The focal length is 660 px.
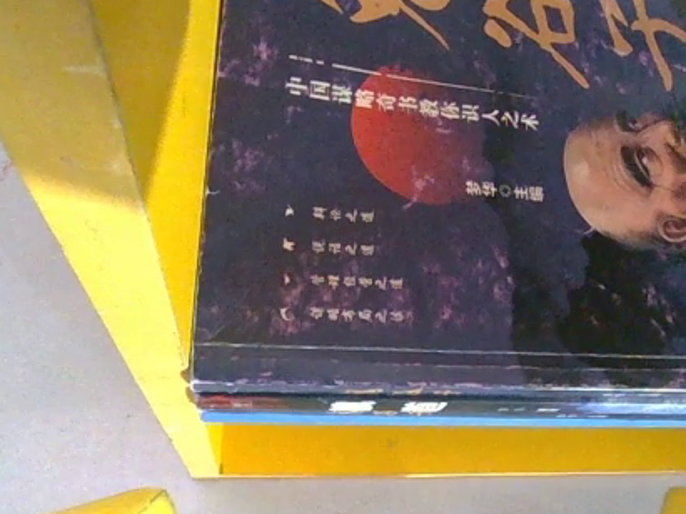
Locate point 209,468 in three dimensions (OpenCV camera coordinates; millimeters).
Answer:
(-55, 87, 275)

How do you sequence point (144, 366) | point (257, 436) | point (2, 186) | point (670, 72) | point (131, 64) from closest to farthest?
point (131, 64), point (144, 366), point (670, 72), point (257, 436), point (2, 186)

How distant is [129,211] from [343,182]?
0.267 ft

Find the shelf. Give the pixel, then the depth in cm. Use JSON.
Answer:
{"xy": [126, 45], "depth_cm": 6.7}

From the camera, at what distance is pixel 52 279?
0.33m

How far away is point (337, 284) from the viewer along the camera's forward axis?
0.15m

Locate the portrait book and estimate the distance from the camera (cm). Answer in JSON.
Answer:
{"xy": [541, 162], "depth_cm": 17.1}

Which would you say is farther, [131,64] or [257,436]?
[257,436]

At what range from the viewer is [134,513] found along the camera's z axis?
84mm

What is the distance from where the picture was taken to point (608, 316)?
158 mm

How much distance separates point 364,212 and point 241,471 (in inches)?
7.11

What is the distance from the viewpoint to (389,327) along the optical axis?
0.489ft

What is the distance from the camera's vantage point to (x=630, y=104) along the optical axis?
0.18m

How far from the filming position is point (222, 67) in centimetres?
16.1

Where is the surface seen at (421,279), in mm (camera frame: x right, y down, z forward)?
(19, 5, 154)

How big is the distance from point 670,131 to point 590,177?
0.108 feet

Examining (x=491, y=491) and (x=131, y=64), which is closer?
(x=131, y=64)

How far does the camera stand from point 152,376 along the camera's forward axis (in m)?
0.15
